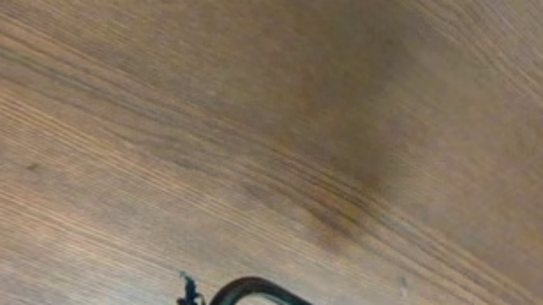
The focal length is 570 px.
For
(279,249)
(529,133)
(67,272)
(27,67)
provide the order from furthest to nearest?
(529,133) > (279,249) > (67,272) > (27,67)

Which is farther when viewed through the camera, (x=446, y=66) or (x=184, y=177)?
(x=446, y=66)

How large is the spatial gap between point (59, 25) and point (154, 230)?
0.14m

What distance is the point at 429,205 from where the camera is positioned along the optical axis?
1.477ft

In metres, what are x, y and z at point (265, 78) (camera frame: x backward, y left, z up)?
(-0.368, 0.005, 0.048)

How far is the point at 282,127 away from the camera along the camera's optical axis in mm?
380

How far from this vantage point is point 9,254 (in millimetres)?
316

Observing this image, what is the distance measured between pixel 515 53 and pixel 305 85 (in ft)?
0.62

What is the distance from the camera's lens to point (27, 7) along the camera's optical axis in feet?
0.97

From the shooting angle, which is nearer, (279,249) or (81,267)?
(81,267)

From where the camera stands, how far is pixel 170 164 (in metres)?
0.35

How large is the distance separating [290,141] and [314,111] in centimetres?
2.6

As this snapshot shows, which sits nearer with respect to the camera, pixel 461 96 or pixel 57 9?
pixel 57 9

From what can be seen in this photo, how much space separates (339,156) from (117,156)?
0.509ft

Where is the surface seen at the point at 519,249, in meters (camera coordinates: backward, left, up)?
(-0.505, -0.208, -0.082)

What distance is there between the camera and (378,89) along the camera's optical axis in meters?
0.41

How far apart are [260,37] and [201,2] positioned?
0.145 feet

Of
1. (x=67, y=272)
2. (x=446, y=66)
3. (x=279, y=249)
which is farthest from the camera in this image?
(x=446, y=66)

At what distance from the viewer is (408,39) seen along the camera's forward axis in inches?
16.24

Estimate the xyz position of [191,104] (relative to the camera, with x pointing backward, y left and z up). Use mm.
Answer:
(-349, 50, 29)

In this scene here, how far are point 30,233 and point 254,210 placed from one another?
0.14 metres

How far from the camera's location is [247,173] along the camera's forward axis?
0.38 m

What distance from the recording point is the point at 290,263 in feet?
1.32
